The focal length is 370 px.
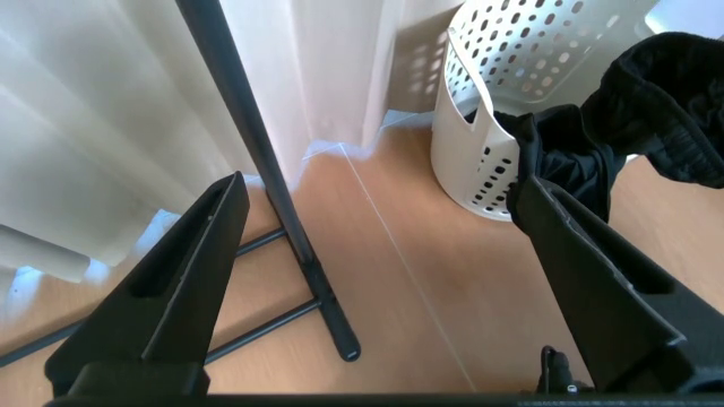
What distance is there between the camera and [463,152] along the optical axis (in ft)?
2.092

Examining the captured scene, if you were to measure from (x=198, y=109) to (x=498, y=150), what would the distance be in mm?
475

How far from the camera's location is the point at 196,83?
21.30 inches

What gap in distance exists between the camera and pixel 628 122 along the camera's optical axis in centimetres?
53.7

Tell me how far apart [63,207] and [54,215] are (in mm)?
16

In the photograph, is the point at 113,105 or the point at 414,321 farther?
the point at 414,321

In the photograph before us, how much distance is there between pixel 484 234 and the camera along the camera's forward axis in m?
0.804

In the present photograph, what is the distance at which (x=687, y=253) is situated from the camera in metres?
0.792

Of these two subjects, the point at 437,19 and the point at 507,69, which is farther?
the point at 507,69

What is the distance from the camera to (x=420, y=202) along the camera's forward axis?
32.85 inches

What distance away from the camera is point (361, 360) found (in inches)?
27.42

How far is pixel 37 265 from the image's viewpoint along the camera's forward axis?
630 mm

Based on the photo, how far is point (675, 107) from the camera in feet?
1.624

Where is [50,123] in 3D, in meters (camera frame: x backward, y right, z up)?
(-0.480, -0.405, 0.103)

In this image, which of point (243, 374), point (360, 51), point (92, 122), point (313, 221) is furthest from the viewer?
point (313, 221)

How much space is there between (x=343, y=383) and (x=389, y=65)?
0.598 metres

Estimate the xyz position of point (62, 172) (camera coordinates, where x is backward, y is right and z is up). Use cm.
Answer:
(-53.6, -43.5, 4.4)

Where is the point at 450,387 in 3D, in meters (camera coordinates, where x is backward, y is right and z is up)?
(-0.678, 0.166, -0.340)

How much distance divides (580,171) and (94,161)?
71.3 cm

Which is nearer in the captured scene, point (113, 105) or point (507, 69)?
point (113, 105)

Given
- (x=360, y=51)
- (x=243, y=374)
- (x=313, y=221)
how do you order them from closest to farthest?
(x=360, y=51)
(x=243, y=374)
(x=313, y=221)

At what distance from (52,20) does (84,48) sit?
38mm

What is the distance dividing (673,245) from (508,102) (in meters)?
0.477
